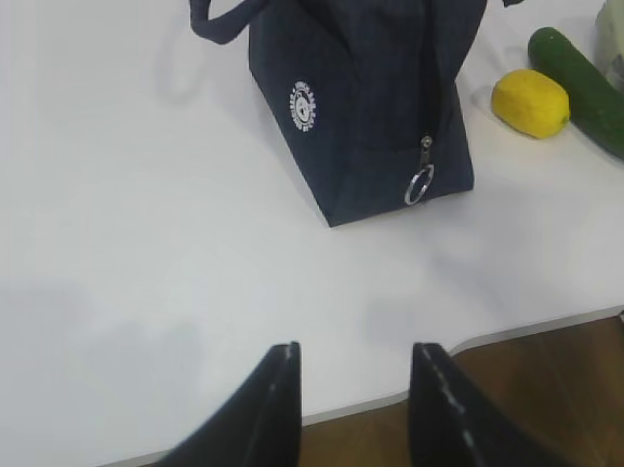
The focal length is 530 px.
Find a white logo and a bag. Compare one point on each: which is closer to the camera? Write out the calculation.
White logo: pixel (304, 108), depth ≈ 36.5 cm
Bag: pixel (354, 75), depth ≈ 30.8 cm
Comparison: 30.8 < 36.5
Closer: bag
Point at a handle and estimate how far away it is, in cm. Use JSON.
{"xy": [222, 29], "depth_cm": 33.3}
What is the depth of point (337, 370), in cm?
32.5
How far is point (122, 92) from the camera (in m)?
0.46
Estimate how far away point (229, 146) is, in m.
0.42
